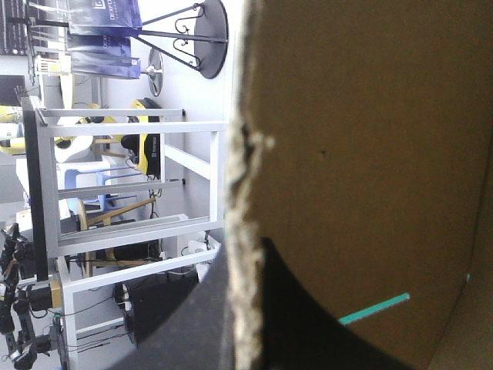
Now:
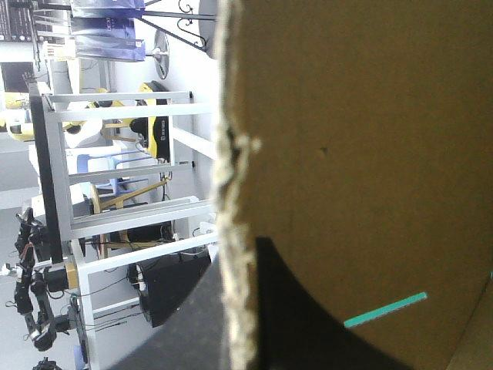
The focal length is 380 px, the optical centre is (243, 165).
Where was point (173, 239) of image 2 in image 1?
[160, 258]
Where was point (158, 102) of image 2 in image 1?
[150, 119]
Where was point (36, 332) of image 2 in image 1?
[16, 353]
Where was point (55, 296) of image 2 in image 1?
[38, 315]
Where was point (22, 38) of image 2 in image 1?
[15, 51]
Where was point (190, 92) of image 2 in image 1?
[183, 110]
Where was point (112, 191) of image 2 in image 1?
[100, 207]
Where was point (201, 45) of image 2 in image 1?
[195, 64]
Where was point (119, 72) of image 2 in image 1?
[112, 89]
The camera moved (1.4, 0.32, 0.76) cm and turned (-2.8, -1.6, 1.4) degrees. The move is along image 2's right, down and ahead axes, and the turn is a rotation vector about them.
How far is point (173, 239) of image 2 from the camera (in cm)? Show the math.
Same point in image 1: (160, 258)
Lens distortion: small
With the camera's turn undone = (160, 258) rotated by (2.8, 1.6, -1.4) degrees = (174, 240)
Disparity in x = 174 - 173 = 1 px, too small to triangulate
Depth: about 354.2 cm
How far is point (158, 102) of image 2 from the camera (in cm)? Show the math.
Same point in image 1: (150, 119)
Lens distortion: small
With the camera's turn undone = (150, 119) rotated by (2.8, 1.6, -1.4) degrees = (159, 103)
Disparity in x = 159 - 158 = 1 px, too small to triangulate
Depth: about 321.0 cm
